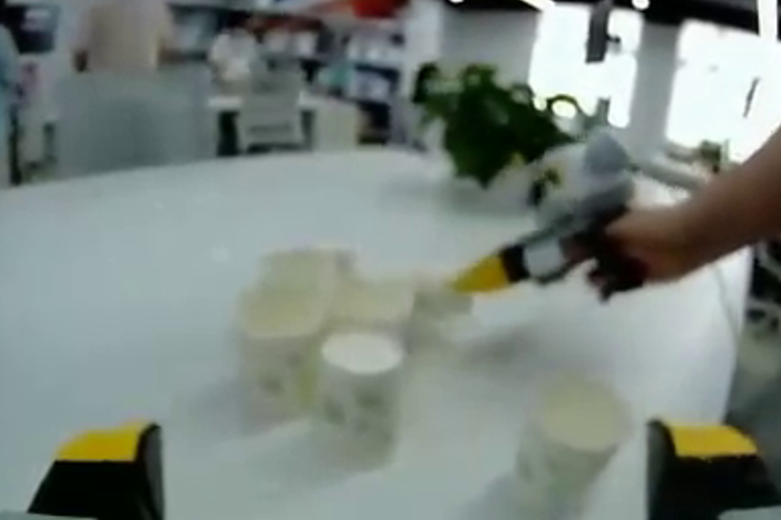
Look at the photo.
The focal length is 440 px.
Query: The location of the paper cup at (x=359, y=384): how do I move the green plant at (x=496, y=127) there, using the camera's left/right, up/down and forward/back? (in centimeters)
Result: Left: 22.4 centimetres / down: 31.1 centimetres / back: 56.2 centimetres
Query: Does the paper cup have a width below 7 centimetres?
Result: Yes
